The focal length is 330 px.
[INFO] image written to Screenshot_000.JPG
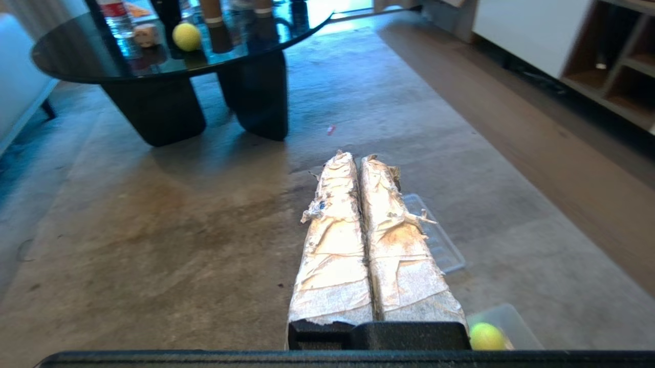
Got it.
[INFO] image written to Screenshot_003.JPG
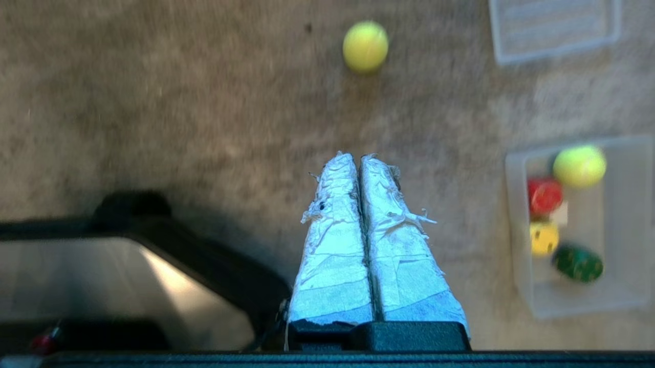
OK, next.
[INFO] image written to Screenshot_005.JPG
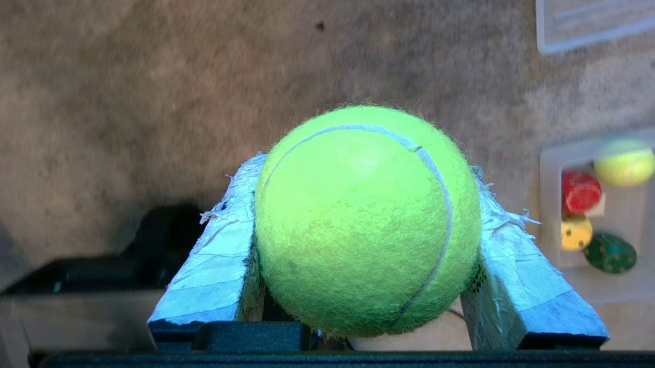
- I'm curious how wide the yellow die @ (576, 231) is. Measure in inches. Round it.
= 2
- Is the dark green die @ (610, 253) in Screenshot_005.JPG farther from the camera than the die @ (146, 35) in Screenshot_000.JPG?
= no
